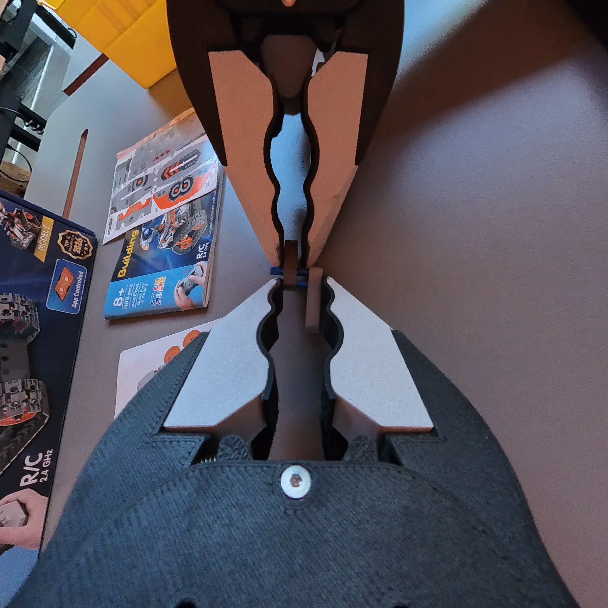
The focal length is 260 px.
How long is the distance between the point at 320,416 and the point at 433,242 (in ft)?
0.361

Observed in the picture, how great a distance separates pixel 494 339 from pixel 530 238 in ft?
0.165

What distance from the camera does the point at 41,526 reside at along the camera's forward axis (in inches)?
7.97

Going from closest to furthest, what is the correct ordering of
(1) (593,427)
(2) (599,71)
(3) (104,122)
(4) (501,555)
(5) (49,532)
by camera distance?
(4) (501,555), (1) (593,427), (2) (599,71), (5) (49,532), (3) (104,122)

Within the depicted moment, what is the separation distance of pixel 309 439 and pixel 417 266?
108mm

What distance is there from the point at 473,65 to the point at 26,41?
6.302 meters

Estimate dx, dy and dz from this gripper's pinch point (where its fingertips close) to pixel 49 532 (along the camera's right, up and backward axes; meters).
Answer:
(-0.199, -0.194, -0.048)

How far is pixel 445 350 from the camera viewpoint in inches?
4.71

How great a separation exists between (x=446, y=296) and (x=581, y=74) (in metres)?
0.128

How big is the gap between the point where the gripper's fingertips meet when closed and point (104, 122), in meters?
0.453

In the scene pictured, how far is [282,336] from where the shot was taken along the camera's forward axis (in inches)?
6.25

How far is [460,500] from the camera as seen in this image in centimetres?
5.1

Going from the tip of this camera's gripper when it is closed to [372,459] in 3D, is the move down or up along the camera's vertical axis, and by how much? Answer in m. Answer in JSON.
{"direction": "down", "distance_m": 0.049}

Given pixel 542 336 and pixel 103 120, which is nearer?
pixel 542 336

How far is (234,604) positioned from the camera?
37mm

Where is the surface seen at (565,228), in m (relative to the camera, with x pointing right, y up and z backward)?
(0.115, 0.033, -0.113)

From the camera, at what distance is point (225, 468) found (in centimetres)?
5.2

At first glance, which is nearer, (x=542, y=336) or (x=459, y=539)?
(x=459, y=539)

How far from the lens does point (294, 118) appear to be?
0.677ft

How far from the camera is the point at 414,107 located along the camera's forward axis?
6.36 inches

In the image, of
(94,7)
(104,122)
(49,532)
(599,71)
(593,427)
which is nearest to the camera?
(593,427)

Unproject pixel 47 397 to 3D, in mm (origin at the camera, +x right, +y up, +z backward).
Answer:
(-223, -81, -221)

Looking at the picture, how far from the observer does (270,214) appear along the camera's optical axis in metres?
0.133

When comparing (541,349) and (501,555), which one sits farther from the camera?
(541,349)

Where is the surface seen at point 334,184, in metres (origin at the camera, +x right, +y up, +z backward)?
(0.015, 0.060, -0.128)

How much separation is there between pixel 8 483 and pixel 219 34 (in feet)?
1.047

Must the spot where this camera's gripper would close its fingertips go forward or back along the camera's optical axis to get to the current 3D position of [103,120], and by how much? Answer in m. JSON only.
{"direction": "forward", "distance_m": 0.229}
